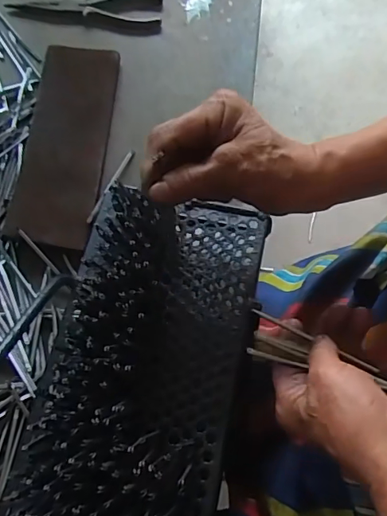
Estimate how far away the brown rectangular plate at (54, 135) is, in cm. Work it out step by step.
Edges: (91, 49), (42, 244)
Real span ≈ 22.1 cm
Apparent span = √((91 − 42)² + (244 − 49)²) = 201 px
Focal length ≈ 460 px
Depth = focal length × real span ÷ apparent span = 460 × 22.1 ÷ 201 = 50.6 cm
